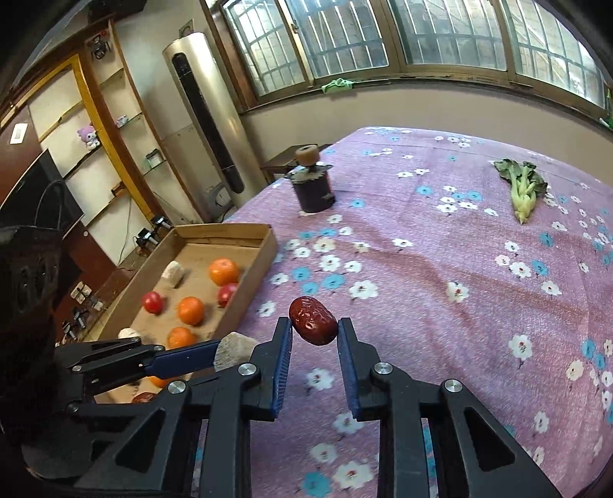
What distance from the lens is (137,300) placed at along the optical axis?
0.29 m

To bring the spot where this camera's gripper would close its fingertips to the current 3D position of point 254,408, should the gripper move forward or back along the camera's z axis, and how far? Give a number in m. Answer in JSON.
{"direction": "back", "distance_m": 0.065}

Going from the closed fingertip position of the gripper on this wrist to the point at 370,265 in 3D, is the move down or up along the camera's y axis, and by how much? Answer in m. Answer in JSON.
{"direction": "up", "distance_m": 0.035}

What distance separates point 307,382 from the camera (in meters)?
0.17

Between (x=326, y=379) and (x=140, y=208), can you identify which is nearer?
(x=326, y=379)

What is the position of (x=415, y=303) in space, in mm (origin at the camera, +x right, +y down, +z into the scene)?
(92, 36, 196)

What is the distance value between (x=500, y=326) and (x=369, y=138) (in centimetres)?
51.6

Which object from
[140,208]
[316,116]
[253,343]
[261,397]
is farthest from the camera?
[140,208]

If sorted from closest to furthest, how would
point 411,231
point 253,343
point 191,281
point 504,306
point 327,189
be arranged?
point 253,343
point 504,306
point 411,231
point 191,281
point 327,189

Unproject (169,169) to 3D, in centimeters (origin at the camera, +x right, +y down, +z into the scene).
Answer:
(-117.9, -77.6, 158.1)

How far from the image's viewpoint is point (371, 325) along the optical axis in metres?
0.20

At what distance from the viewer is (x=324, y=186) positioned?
325mm

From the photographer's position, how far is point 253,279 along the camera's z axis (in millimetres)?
254

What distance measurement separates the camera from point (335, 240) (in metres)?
0.28

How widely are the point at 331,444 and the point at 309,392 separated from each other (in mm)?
48

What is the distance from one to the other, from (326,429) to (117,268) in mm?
2173

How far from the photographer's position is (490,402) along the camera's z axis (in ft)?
0.37

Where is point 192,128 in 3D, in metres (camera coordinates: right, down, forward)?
(-1.040, -1.175, 1.604)

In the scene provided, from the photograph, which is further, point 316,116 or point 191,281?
point 316,116

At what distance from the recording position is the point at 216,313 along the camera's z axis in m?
0.25

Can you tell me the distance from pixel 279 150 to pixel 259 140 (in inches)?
9.75

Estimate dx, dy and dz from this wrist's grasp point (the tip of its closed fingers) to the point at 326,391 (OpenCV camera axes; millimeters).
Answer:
(10, 63, 36)

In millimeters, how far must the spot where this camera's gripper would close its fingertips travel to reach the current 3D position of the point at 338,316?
87

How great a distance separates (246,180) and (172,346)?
1.86 m

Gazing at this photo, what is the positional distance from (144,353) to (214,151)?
189.4cm

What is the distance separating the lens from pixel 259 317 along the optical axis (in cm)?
23.7

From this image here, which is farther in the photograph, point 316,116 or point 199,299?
point 316,116
